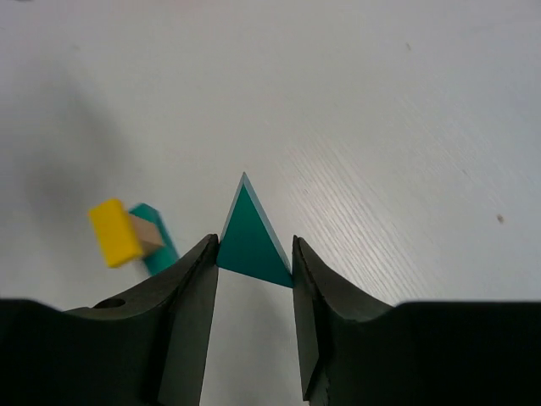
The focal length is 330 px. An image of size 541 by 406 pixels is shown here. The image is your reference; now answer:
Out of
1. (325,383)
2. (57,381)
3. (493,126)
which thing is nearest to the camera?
(57,381)

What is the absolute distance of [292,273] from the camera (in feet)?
0.453

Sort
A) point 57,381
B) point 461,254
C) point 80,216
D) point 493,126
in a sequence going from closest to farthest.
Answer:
point 57,381 < point 461,254 < point 493,126 < point 80,216

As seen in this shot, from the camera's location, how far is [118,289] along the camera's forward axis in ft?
1.115

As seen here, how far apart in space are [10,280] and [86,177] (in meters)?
0.136

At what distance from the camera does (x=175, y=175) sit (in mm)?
361

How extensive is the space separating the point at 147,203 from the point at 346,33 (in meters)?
0.292

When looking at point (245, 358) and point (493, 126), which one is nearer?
point (245, 358)

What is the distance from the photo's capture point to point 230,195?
349 mm

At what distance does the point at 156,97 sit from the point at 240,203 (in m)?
0.307

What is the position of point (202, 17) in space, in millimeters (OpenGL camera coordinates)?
(-83, 226, -405)

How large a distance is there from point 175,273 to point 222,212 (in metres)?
0.249

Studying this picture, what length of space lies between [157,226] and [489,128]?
34.9 cm

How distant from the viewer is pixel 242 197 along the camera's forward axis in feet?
0.440

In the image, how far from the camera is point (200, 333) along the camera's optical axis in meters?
0.106

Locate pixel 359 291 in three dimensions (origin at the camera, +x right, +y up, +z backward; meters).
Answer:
(0.023, -0.023, -0.086)

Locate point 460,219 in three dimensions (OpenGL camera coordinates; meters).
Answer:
(0.181, -0.015, -0.315)

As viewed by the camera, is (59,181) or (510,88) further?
(59,181)

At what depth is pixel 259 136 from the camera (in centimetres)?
36.0

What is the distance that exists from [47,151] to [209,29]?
24.2 cm

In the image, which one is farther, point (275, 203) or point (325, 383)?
point (275, 203)

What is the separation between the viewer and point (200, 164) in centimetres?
36.1

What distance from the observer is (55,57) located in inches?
16.49
